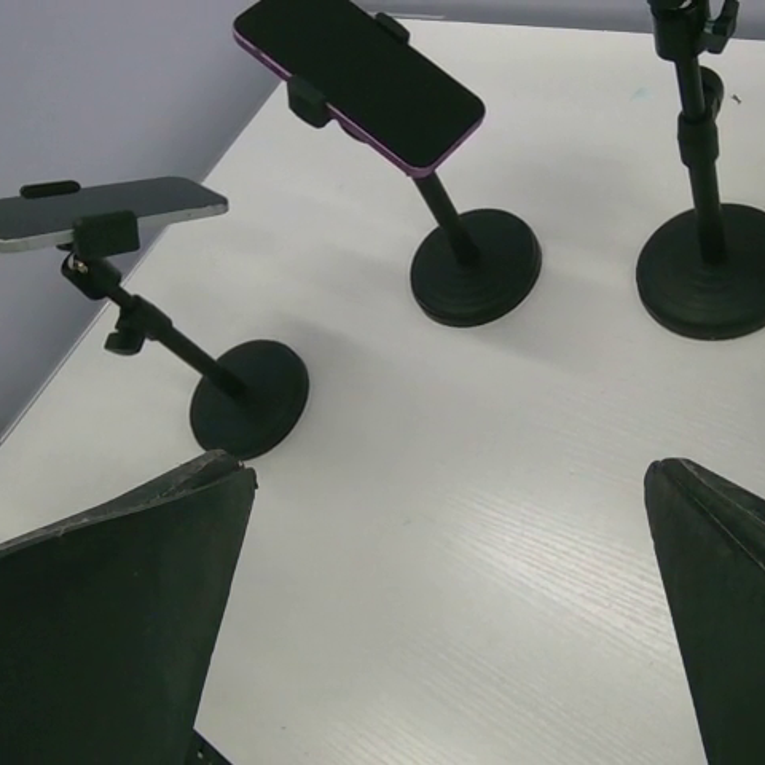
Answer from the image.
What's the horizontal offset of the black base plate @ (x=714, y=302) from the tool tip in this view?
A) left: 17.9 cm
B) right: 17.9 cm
B) right: 17.9 cm
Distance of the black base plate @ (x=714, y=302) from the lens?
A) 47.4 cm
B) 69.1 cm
A) 47.4 cm
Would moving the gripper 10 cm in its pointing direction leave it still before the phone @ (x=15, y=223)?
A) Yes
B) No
A) Yes
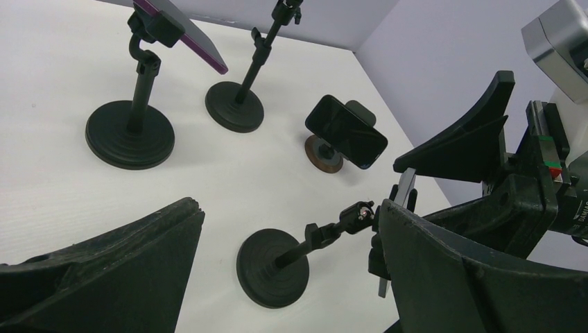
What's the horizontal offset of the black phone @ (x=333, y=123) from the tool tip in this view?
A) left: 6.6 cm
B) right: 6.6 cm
B) right: 6.6 cm
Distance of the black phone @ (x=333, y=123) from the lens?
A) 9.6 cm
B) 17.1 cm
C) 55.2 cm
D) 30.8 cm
C) 55.2 cm
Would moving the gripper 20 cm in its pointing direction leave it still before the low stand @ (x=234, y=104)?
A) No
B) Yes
B) Yes
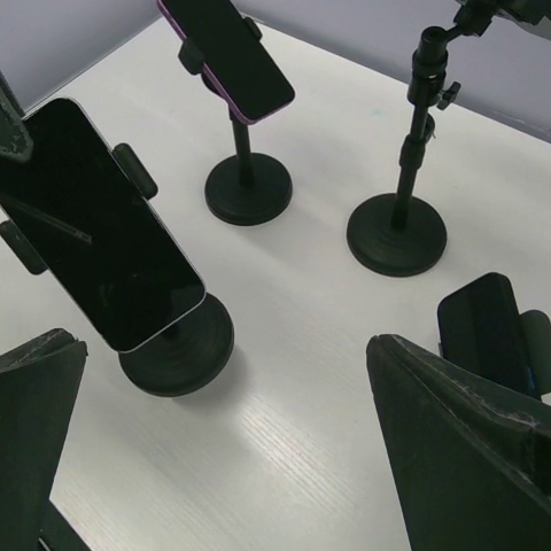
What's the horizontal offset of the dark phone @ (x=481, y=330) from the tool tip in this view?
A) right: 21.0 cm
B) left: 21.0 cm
A) right: 21.0 cm
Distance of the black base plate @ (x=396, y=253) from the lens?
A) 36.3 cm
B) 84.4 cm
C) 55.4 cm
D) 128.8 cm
C) 55.4 cm
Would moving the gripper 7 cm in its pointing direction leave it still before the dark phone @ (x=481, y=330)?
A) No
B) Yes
B) Yes
